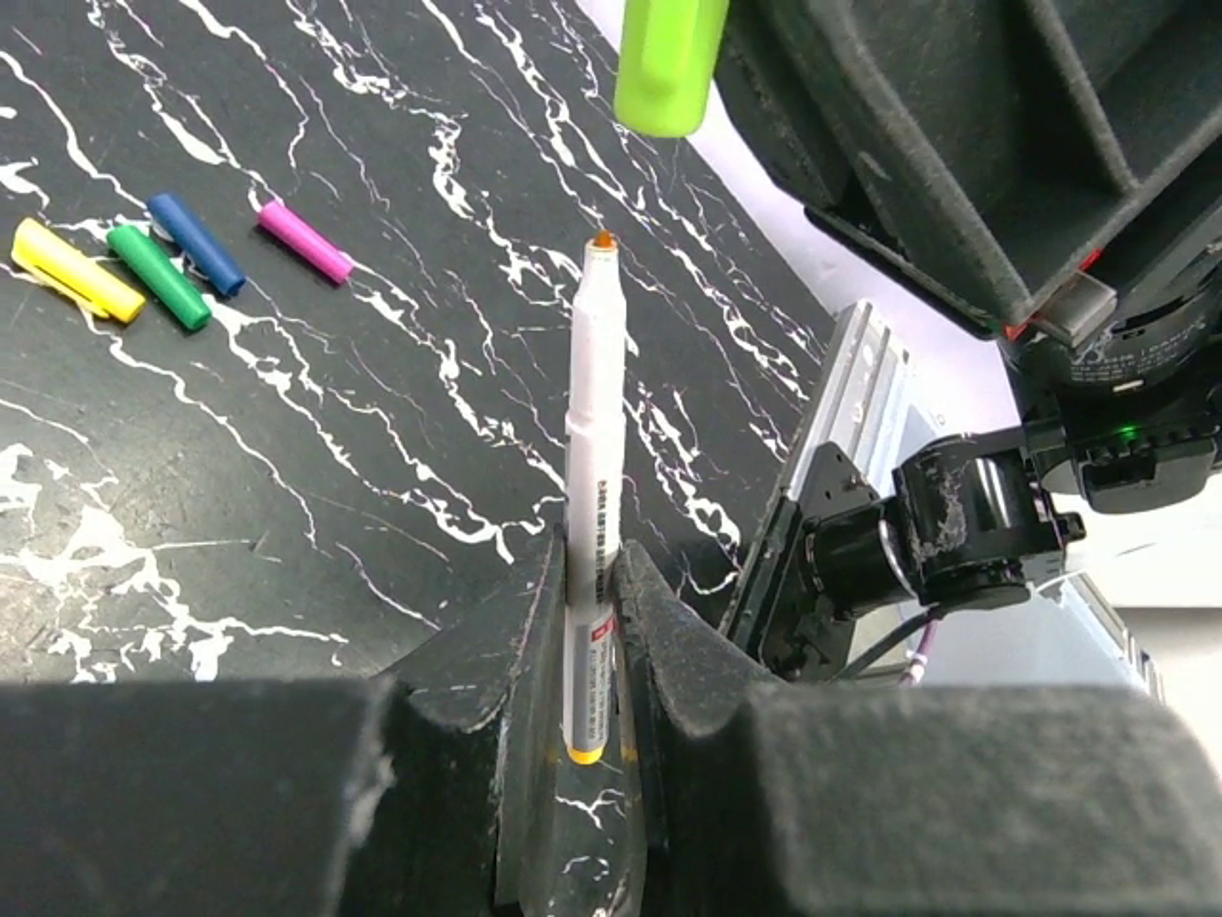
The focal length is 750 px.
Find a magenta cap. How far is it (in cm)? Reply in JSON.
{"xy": [308, 241], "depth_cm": 31.5}
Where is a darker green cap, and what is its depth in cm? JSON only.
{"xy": [157, 277], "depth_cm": 27.0}
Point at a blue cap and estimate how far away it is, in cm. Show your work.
Pixel: (197, 243)
Opposite edges: (155, 195), (238, 292)
Apparent span = √((238 − 155)² + (292 − 195)²) = 128 px
Real span ≈ 4.5 cm
Distance = focal length × real span ÷ apparent span = 750 × 4.5 ÷ 128 = 26.4 cm
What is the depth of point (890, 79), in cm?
8.8
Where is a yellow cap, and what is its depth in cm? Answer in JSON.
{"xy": [77, 270], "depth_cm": 25.2}
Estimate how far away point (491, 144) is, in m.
0.426
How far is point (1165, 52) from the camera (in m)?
0.109
